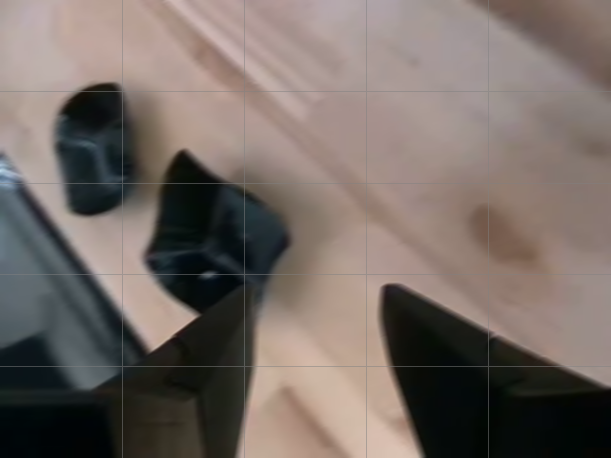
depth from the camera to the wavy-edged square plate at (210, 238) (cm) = 23
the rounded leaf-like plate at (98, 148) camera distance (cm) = 29
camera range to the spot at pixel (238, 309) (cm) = 9
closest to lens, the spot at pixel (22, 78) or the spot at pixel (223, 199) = spot at pixel (223, 199)
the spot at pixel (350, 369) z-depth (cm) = 24
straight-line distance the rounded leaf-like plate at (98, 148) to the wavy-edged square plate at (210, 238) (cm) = 13
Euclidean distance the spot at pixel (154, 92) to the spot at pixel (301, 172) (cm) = 12
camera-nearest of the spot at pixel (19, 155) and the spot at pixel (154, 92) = spot at pixel (154, 92)
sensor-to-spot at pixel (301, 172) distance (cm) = 23
